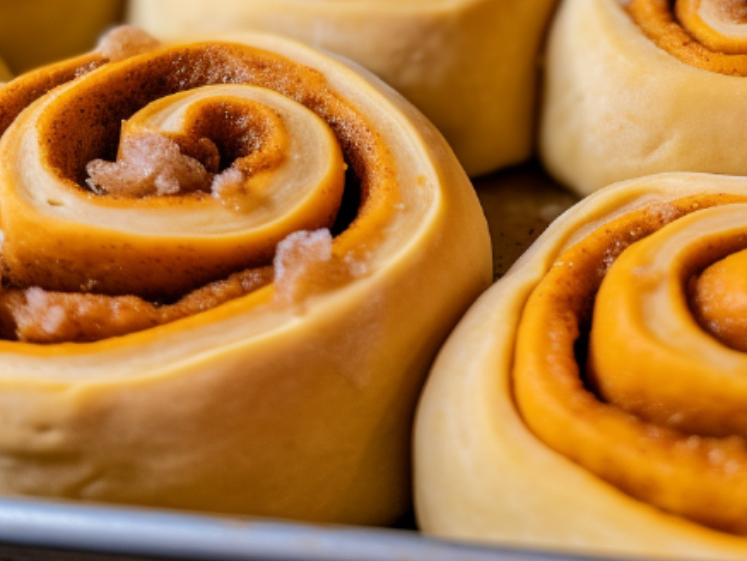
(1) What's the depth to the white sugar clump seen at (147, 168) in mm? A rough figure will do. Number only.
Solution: 226
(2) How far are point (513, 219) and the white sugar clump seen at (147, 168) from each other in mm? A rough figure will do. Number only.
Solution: 72
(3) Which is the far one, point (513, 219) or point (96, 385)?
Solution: point (513, 219)
